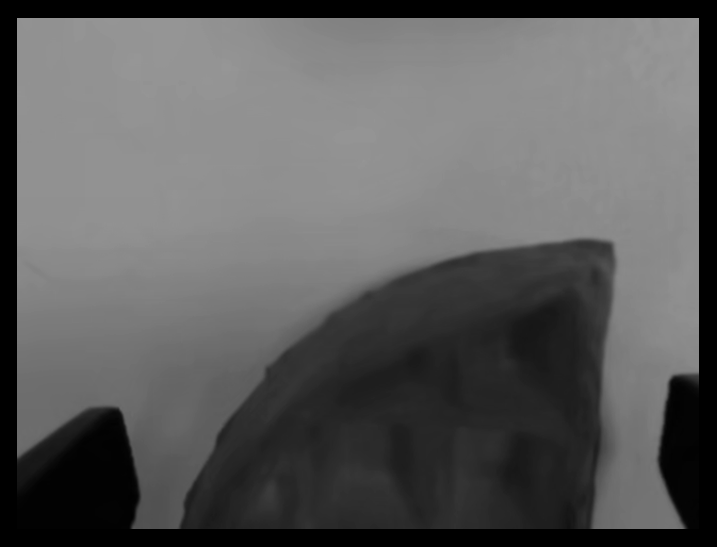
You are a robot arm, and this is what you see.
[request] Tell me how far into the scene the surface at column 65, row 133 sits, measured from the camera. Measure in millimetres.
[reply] The surface at column 65, row 133 sits about 152 millimetres away.
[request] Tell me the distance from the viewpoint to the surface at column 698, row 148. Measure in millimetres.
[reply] About 141 millimetres.
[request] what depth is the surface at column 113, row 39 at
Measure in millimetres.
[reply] I'd estimate 150 millimetres.
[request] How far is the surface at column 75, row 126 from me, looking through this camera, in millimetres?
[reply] Looks like 151 millimetres.
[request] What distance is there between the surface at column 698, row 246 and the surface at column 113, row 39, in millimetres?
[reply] Around 139 millimetres, point to point.
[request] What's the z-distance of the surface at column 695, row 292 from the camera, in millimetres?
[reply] Depth: 143 millimetres.
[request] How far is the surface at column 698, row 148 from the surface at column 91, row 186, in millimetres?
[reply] Straight line: 136 millimetres.
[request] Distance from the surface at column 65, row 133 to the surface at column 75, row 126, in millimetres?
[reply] Approximately 3 millimetres.
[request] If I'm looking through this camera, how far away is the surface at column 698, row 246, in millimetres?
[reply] The camera is 142 millimetres from the surface at column 698, row 246.
